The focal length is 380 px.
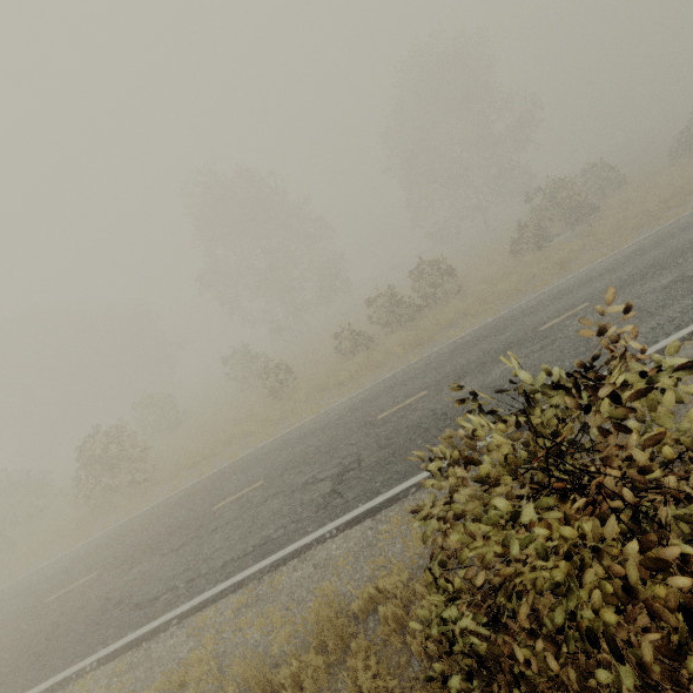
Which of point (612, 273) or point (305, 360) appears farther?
point (305, 360)

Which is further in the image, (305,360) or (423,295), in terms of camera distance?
(305,360)

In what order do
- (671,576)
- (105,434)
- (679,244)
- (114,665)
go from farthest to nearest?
(105,434) → (679,244) → (114,665) → (671,576)

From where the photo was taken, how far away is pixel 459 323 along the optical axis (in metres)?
17.7

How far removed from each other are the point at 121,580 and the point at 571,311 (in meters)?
15.5

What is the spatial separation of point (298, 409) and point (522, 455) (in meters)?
14.8

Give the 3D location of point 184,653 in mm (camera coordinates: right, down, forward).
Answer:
(-3095, 5885, 7052)

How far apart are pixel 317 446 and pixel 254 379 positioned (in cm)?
1851

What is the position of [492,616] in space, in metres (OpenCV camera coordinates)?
(1.53, 2.84, 3.92)

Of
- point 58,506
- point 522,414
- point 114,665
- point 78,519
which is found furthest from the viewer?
point 58,506

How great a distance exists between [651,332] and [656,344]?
591 mm

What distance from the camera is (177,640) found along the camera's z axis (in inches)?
293

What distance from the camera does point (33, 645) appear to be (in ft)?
31.0

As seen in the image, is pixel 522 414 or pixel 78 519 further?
pixel 78 519

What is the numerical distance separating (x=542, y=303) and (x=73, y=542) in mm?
21785

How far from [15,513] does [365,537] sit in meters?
26.2

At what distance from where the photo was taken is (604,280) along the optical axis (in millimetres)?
13168

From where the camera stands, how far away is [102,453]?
17884 millimetres

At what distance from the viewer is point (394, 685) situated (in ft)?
15.0

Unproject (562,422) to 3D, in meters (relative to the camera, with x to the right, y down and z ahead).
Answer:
(2.26, 0.80, 3.97)

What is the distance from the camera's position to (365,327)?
2711 centimetres

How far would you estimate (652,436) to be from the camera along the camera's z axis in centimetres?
241
